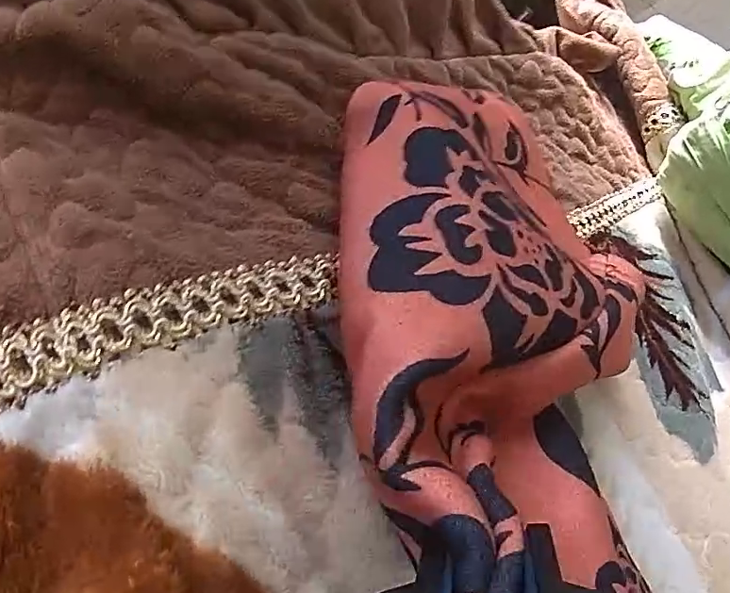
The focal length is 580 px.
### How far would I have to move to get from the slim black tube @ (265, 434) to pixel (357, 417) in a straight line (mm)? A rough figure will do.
I can't spot any slim black tube.

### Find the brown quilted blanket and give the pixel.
(11, 170)

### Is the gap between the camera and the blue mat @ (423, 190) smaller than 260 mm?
This photo doesn't show any blue mat.

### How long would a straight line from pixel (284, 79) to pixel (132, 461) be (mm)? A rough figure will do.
125 mm

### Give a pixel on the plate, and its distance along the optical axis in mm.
I don't see the plate anywhere in the frame.

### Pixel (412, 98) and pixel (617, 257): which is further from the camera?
Pixel (617, 257)

